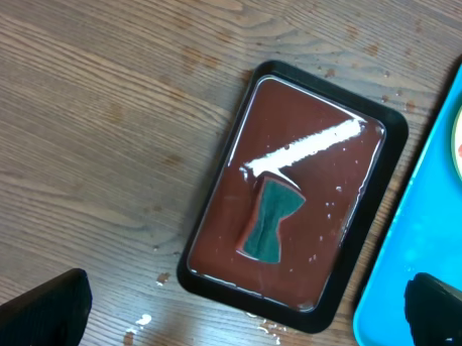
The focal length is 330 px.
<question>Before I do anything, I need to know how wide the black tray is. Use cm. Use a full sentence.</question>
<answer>The true width of the black tray is 19.2cm.</answer>
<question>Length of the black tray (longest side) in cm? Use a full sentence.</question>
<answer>End to end, the black tray spans about 28.6cm.</answer>
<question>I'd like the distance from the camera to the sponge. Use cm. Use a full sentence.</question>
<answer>The camera sees the sponge at a depth of 39.5cm.</answer>
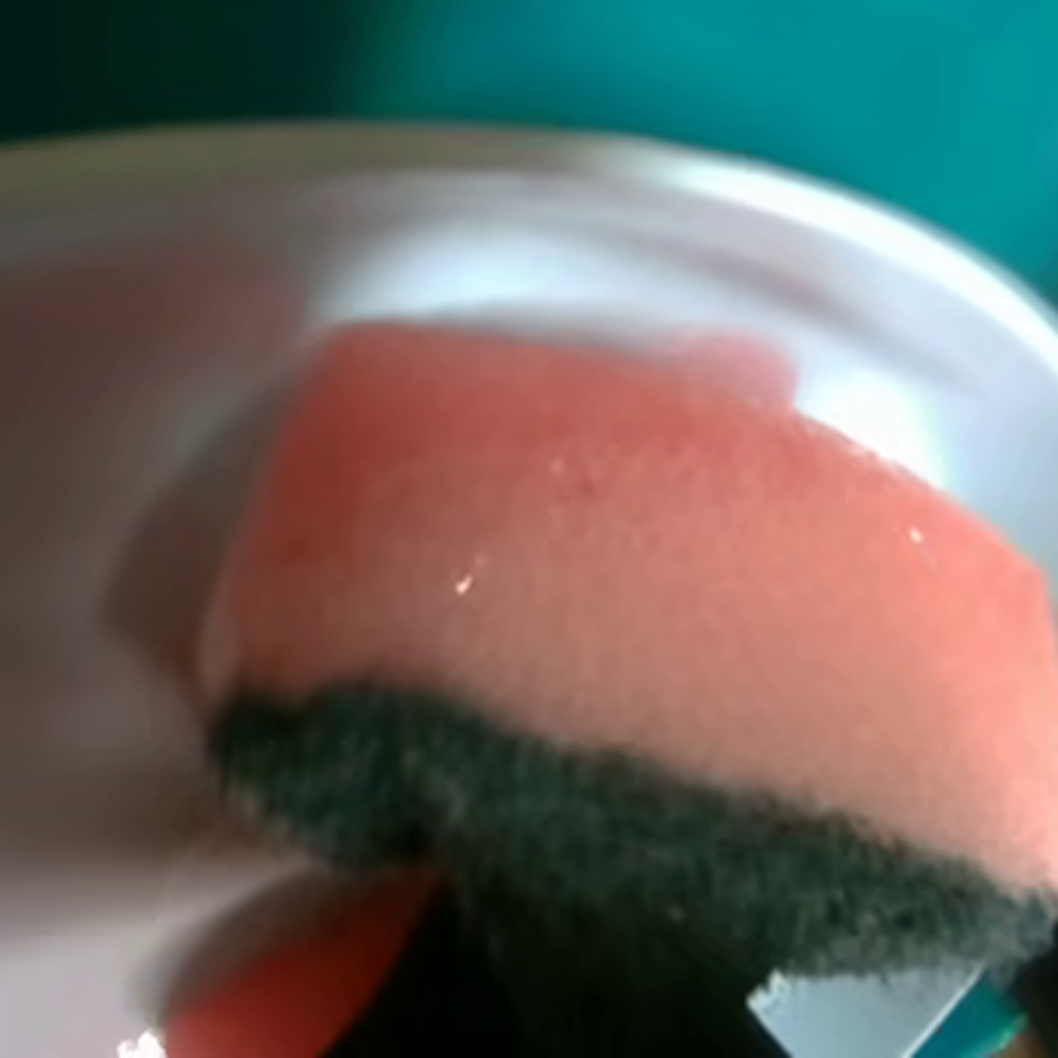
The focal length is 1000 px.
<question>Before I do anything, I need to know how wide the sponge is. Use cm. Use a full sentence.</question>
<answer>The true width of the sponge is 4.9cm.</answer>
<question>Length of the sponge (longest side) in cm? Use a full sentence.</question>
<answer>End to end, the sponge spans about 7.4cm.</answer>
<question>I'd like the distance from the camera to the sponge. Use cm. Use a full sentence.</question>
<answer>The camera sees the sponge at a depth of 7.4cm.</answer>
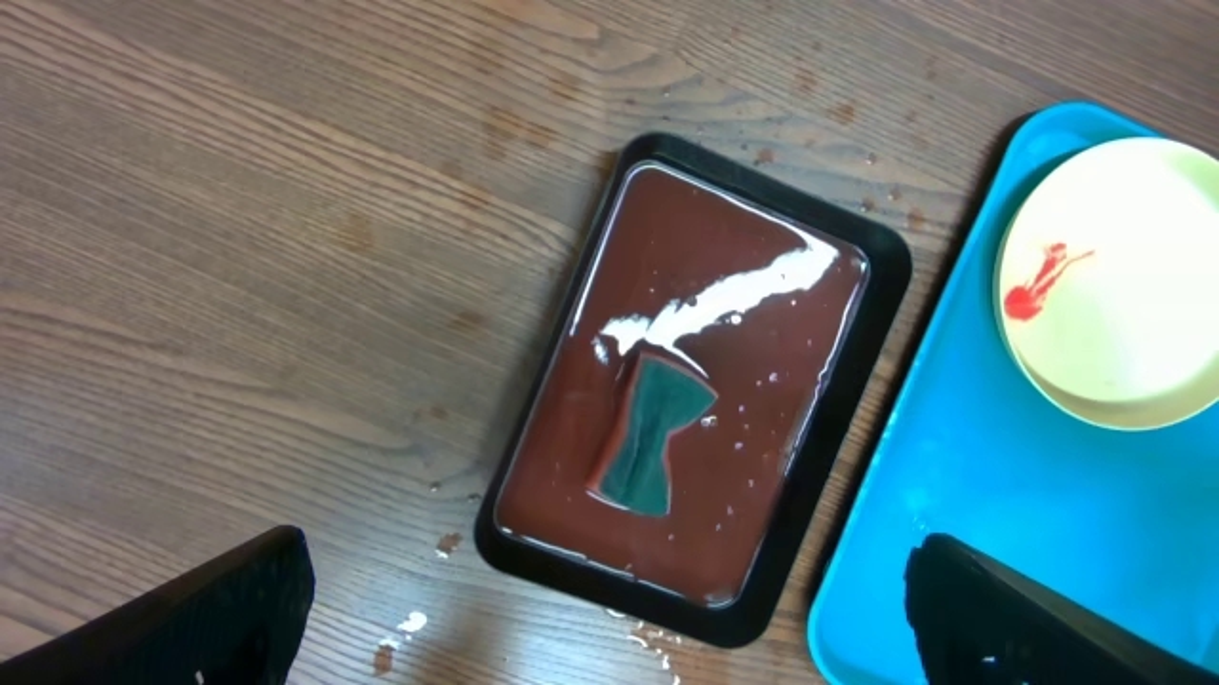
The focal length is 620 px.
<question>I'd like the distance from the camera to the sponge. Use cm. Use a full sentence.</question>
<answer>The camera sees the sponge at a depth of 39.5cm.</answer>
